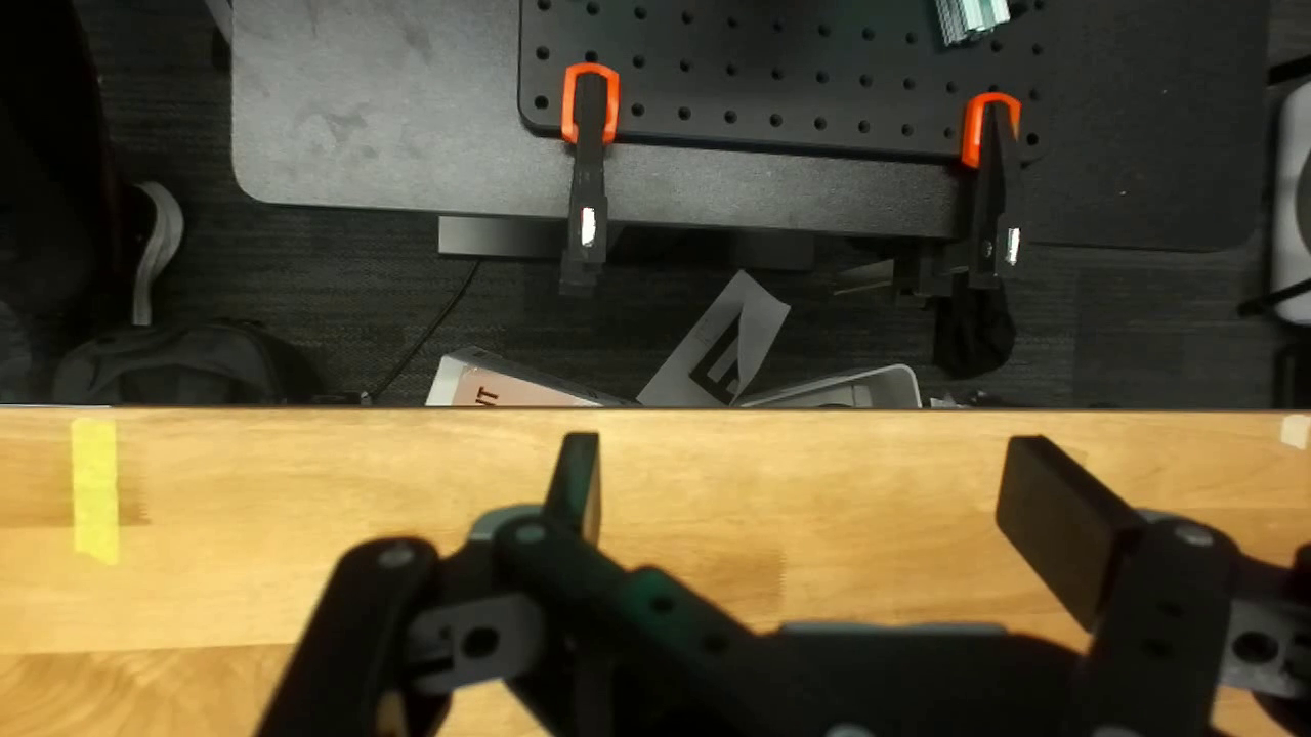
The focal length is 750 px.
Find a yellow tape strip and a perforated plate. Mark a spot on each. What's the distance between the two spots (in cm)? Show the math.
Yellow tape strip: pixel (93, 433), depth ≈ 45.2 cm
Perforated plate: pixel (775, 75), depth ≈ 49.3 cm
Gap in the image plane ≈ 47.6 cm
Depth gap = 49.3 - 45.2 = 4.1 cm
Total distance = √(gap in the image plane² + depth gap²) = √(47.6² + 4.1²) = 47.8 cm
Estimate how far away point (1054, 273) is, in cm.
141.6
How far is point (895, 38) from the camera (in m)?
0.496
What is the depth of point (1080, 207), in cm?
53.2
